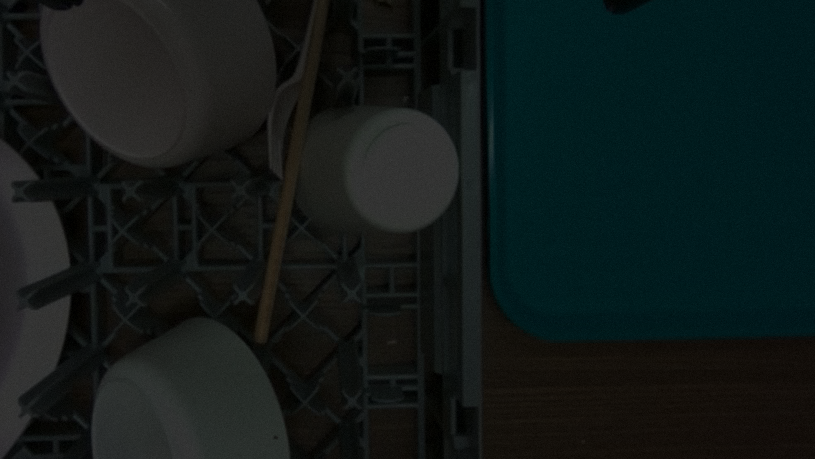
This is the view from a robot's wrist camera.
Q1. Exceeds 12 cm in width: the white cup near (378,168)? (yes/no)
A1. no

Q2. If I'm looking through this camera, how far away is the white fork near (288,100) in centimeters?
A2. 29.2

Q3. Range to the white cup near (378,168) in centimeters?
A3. 23.8

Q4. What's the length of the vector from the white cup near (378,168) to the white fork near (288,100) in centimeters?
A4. 8.0

